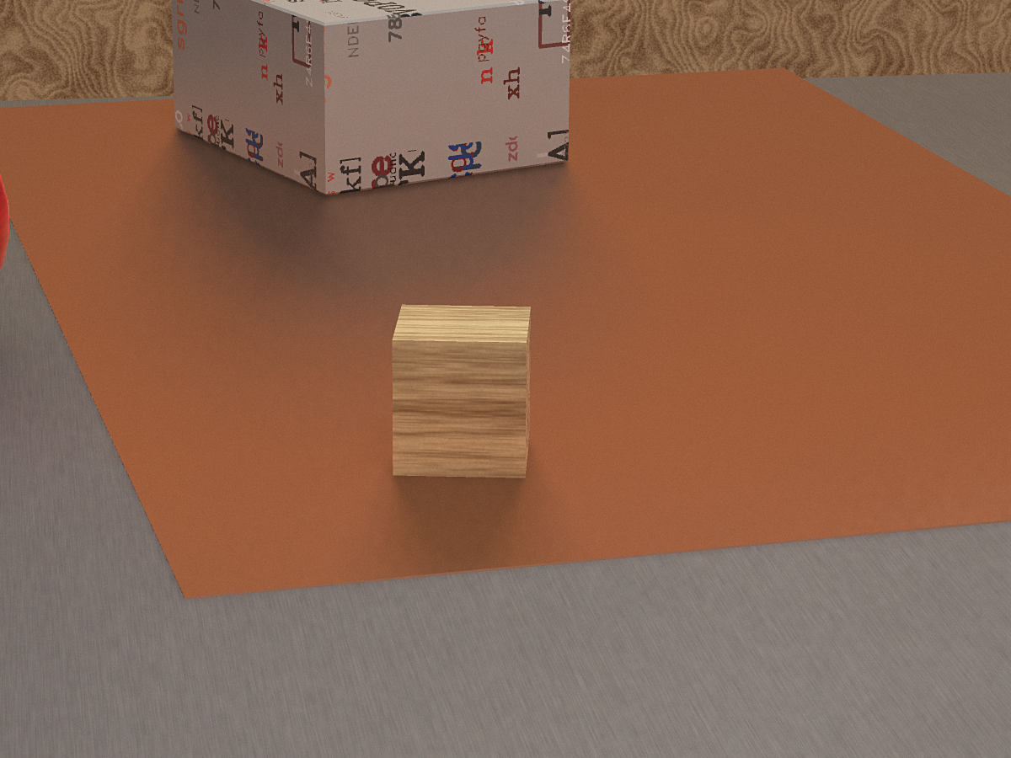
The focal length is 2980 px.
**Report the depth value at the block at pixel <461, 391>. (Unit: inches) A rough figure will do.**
~27 in

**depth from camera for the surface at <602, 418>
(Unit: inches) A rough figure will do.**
~29 in

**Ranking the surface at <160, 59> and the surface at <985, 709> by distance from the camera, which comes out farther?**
the surface at <160, 59>

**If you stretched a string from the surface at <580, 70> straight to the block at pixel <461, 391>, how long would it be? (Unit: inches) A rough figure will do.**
~24 in

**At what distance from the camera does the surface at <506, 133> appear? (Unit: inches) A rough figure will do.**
~38 in

